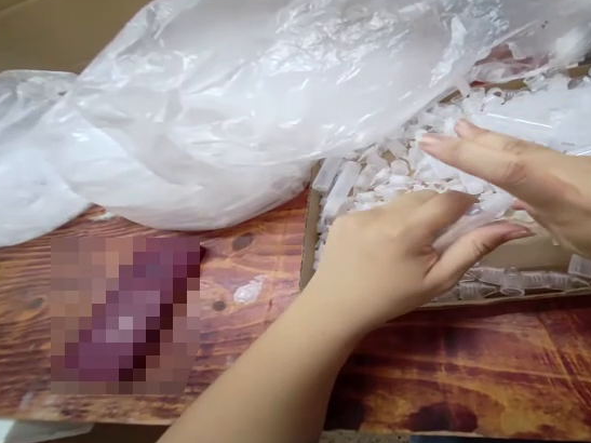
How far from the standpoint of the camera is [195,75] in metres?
0.215

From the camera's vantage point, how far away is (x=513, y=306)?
0.231m

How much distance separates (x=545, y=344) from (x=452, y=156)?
0.644 ft

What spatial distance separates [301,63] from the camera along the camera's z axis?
0.197m

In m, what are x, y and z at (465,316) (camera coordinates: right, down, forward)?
(0.128, 0.097, 0.245)

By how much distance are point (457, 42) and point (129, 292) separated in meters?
0.450

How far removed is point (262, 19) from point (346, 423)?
1.192ft

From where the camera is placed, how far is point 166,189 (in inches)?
13.86

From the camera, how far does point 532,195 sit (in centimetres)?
12.2

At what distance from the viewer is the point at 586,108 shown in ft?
0.717

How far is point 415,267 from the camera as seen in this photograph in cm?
17.5

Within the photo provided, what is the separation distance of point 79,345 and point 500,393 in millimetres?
364

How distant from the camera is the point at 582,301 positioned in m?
0.208

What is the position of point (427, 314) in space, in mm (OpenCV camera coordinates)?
(104, 98, 263)

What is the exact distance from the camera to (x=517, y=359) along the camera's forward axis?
0.213 metres

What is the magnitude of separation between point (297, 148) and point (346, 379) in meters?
0.230

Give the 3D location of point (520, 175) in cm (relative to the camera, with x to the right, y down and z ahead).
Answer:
(9.0, -2.4, 12.0)

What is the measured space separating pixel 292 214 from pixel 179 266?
0.144 metres
